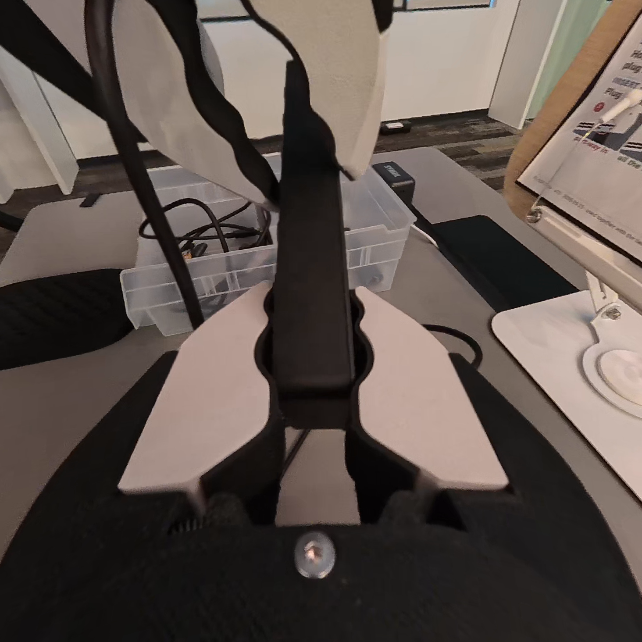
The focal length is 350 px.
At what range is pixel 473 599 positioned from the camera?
47 millimetres

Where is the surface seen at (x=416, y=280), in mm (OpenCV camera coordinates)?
(120, -52, 440)

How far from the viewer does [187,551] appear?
0.052m

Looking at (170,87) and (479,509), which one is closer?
(479,509)

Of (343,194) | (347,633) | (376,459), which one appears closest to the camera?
(347,633)

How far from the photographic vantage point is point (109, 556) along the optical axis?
55 millimetres

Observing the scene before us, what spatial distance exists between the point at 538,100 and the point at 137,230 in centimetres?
360.6

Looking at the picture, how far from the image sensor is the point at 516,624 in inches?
1.78

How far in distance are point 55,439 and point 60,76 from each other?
1.041ft

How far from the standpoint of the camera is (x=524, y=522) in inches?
2.32

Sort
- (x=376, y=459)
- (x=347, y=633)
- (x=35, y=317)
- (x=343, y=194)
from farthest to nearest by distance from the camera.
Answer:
(x=343, y=194)
(x=35, y=317)
(x=376, y=459)
(x=347, y=633)

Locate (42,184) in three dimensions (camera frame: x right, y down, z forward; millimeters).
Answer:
(-1805, -891, 2258)

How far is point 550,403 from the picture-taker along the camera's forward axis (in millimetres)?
321

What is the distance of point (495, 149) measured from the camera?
2562 millimetres

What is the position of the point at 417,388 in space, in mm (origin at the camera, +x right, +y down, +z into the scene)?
(23, 16, 83)

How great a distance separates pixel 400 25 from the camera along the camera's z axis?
243.3 centimetres

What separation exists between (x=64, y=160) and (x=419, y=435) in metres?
2.904

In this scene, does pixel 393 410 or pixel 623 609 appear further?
pixel 393 410

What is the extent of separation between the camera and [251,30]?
2201 mm

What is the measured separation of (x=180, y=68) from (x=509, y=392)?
34.6 centimetres

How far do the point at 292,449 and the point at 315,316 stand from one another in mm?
222

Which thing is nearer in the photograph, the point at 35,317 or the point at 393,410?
the point at 393,410

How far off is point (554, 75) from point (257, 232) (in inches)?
138.16
